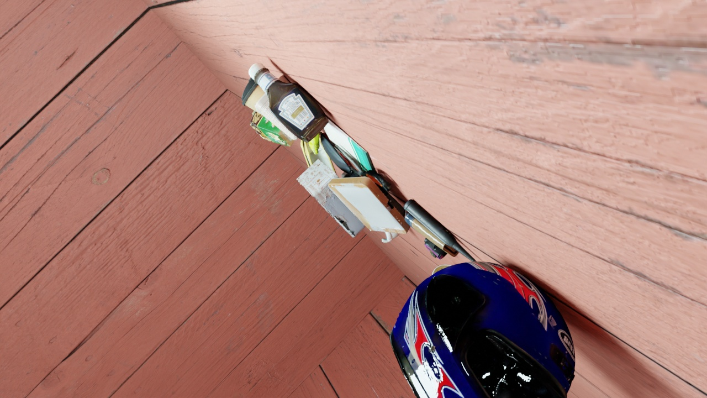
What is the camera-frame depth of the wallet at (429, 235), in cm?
108.4
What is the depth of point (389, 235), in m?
1.405
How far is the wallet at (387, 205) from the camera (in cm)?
135.6
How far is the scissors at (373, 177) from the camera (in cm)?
114.4
